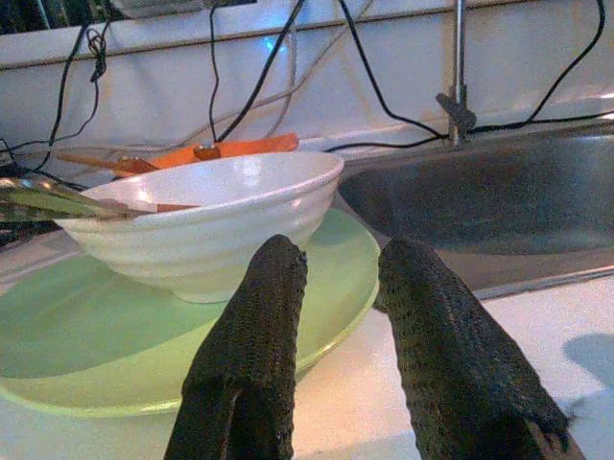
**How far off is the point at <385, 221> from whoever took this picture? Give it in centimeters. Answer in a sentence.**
Along the camera's viewing axis, the point at <385, 221> is 55.4 cm out.

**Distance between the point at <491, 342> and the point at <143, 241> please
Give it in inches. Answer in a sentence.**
The direct distance between the point at <491, 342> and the point at <143, 241> works out to 5.6 in.

